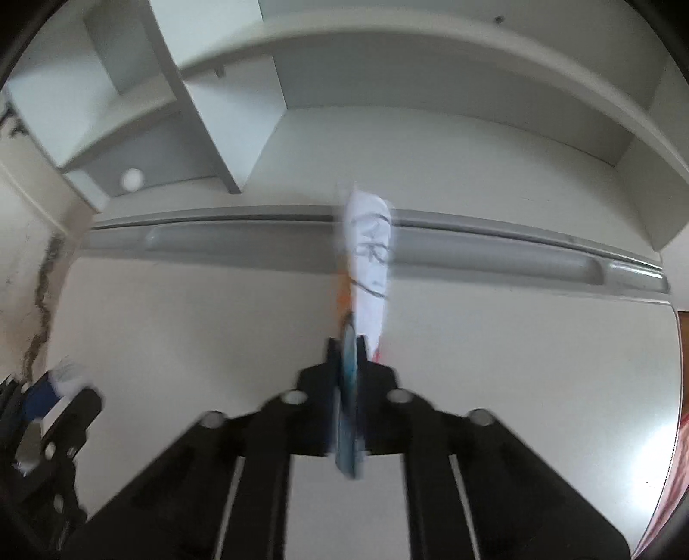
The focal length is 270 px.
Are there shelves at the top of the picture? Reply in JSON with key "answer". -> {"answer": "yes"}
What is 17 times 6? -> 17 times 6 is 102.
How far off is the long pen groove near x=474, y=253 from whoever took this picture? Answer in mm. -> 165 millimetres.
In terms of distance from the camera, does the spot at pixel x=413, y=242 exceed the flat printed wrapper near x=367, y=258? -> Yes.
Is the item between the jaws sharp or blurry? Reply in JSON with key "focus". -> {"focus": "blurry"}
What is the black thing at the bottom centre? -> It is the gripper, with its two black jaws closed together.
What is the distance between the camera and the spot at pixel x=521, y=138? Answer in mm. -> 216 millimetres.
